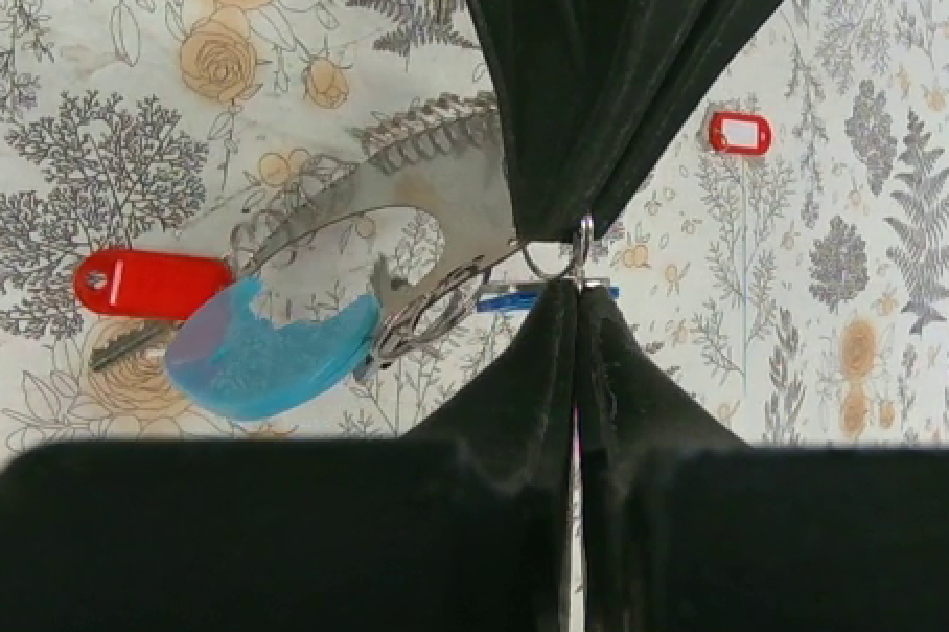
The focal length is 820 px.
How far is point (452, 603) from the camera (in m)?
0.036
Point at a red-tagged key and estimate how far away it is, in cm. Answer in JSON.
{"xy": [118, 283], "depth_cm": 26.5}
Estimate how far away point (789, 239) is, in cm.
48.4
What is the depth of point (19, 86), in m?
0.255
